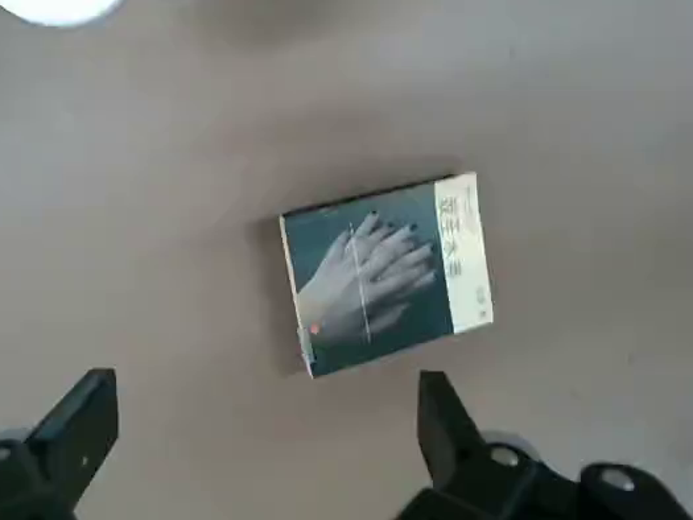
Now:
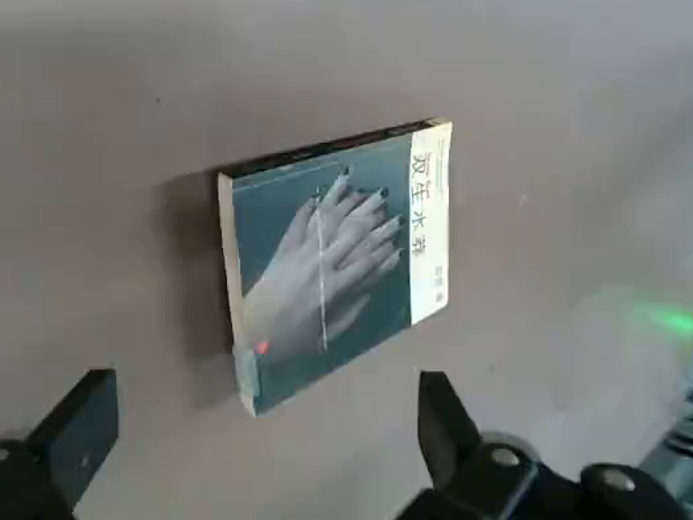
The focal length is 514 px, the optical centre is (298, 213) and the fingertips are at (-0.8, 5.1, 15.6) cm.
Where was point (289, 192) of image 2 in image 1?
[331, 226]
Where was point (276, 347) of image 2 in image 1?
[326, 331]
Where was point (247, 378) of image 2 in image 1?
[305, 349]
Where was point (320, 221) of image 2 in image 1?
[355, 246]
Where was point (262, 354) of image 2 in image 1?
[314, 334]
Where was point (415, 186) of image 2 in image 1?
[443, 223]
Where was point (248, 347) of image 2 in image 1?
[304, 328]
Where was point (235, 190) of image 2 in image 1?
[287, 224]
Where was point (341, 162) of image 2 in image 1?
[372, 205]
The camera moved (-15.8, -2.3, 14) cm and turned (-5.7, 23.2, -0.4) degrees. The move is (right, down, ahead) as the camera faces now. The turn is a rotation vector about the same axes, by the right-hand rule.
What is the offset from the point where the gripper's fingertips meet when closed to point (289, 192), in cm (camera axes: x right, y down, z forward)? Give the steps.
In image 1: (331, 226)
Lens distortion: small
Without the rotation = (331, 226) rotated by (5.7, -23.2, 0.4) degrees = (115, 173)
Disparity in x = 115 - 289 = -174 px
Pixels from centre = 115 - 298 = -183 px
Depth = (focal length * move right - pixels from centre * move ahead) / disparity = (514 * (-15.8) - (-183) * 14) / (-174) = (-8121.2 - (-2562)) / (-174) = -5559.2 / (-174) = 31.9 cm
Right of the camera = (x - centre x) * depth / focal length = (289 - 298) * 31.9 / 514 = -0.6 cm
Down from the camera = (y - centre y) * depth / focal length = (192 - 213) * 31.9 / 514 = -1.3 cm
Offset = (right, down, depth) - fingertips = (-0.6, -1.3, 31.9) - (-0.8, 5.1, 15.6) = (0.2, -6.4, 16.3) cm
Would the fingertips close on that exact spot? no
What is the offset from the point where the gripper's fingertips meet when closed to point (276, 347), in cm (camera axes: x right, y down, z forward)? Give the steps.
In image 1: (326, 331)
Lens distortion: small
Without the rotation = (326, 331) rotated by (5.7, -23.2, 0.4) degrees = (111, 283)
Disparity in x = 111 - 276 = -165 px
Pixels from centre = 111 - 298 = -187 px
Depth = (focal length * move right - pixels from centre * move ahead) / disparity = (514 * (-15.8) - (-187) * 14) / (-165) = (-8121.2 - (-2618)) / (-165) = -5503.2 / (-165) = 33.4 cm
Right of the camera = (x - centre x) * depth / focal length = (276 - 298) * 33.4 / 514 = -1.4 cm
Down from the camera = (y - centre y) * depth / focal length = (347 - 213) * 33.4 / 514 = 8.7 cm
Offset = (right, down, depth) - fingertips = (-1.4, 8.7, 33.4) - (-0.8, 5.1, 15.6) = (-0.6, 3.6, 17.8) cm
Would the fingertips close on that exact spot? no
